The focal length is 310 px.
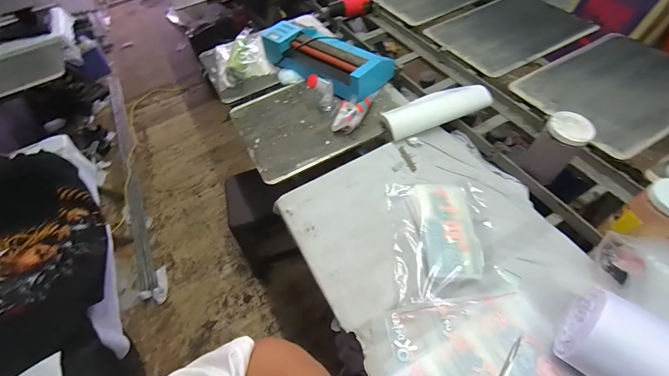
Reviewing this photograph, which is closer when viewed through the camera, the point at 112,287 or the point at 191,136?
the point at 112,287

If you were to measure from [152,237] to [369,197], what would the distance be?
1487 mm

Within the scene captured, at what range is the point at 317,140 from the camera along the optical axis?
0.98m

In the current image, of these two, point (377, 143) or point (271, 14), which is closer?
point (377, 143)

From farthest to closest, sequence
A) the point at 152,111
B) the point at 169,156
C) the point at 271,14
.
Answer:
the point at 152,111 > the point at 169,156 > the point at 271,14

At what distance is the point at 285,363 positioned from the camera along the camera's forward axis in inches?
10.16

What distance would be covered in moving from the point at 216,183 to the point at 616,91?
1.93 m

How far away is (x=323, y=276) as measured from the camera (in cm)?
73.1

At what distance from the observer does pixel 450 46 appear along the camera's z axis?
1208 mm

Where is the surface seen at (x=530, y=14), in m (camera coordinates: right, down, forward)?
(0.808, -0.713, 1.261)

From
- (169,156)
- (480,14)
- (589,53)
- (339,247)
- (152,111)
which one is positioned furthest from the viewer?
(152,111)

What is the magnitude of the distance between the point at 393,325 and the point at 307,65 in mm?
936

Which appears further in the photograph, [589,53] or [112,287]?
[589,53]

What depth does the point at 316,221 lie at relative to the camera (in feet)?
2.69

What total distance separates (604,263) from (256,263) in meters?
1.32

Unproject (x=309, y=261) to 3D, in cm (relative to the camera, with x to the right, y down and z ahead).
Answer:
(-6.2, 18.2, 75.9)

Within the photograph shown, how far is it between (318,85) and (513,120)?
2.080 ft

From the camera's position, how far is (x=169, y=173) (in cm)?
204.1

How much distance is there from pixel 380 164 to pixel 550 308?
523 mm

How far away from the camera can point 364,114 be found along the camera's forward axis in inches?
39.30

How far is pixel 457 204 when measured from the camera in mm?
764

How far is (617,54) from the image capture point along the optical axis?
3.554 ft

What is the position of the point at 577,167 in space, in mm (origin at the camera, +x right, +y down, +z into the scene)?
(687, -58, 866)
